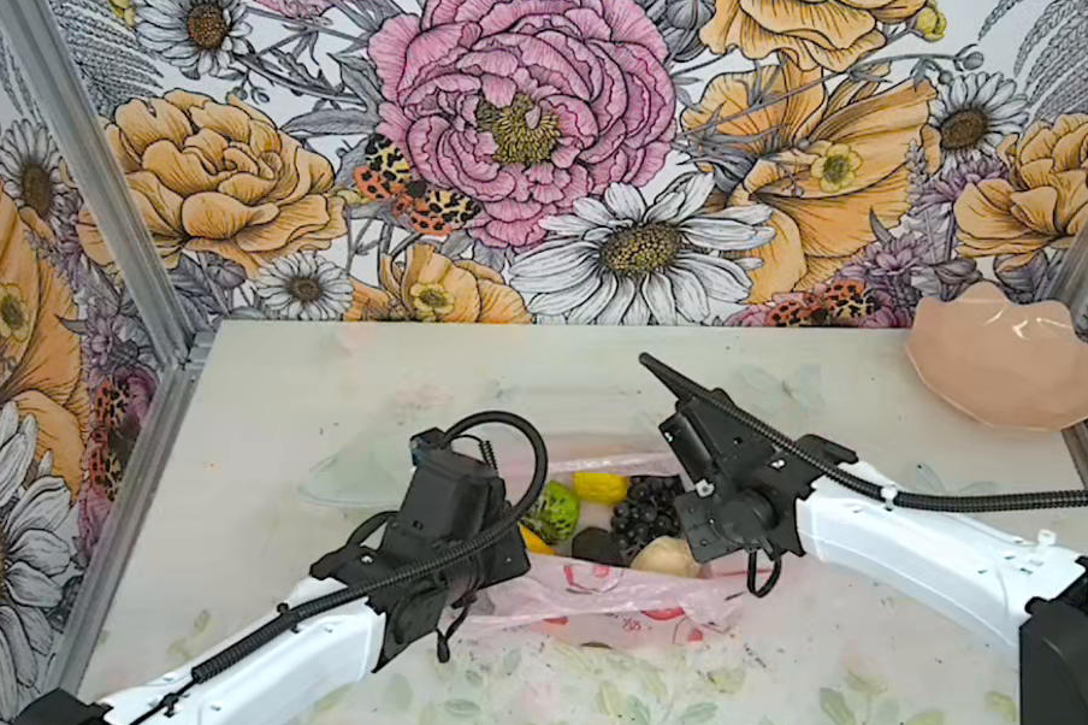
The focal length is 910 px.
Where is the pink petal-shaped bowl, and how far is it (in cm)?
(1015, 361), 121.0 cm
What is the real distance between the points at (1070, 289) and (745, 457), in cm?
72.6
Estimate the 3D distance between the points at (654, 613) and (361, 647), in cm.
34.3
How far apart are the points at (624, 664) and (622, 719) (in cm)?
5.9
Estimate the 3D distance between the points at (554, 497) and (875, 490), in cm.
43.6
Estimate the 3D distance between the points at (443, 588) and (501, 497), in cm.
8.8
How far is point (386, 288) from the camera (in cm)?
122.6
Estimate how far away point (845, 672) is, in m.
0.942
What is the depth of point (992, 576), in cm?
52.9
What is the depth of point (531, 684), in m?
0.929
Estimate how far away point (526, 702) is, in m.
0.925
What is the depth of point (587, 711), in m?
0.911
